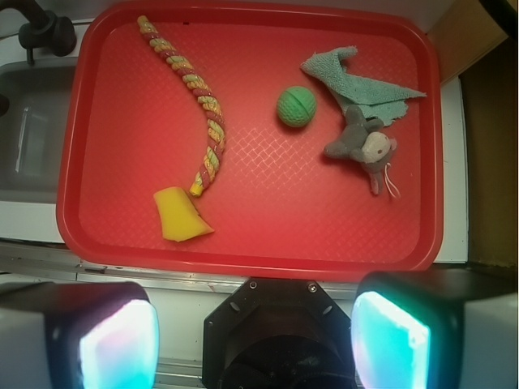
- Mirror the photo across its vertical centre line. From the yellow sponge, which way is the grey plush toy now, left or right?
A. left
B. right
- A
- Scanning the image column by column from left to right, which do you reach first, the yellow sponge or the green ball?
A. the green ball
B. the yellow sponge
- B
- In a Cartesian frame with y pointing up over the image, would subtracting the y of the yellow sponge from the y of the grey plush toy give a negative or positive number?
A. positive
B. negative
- A
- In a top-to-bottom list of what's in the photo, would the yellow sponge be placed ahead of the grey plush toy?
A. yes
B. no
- B
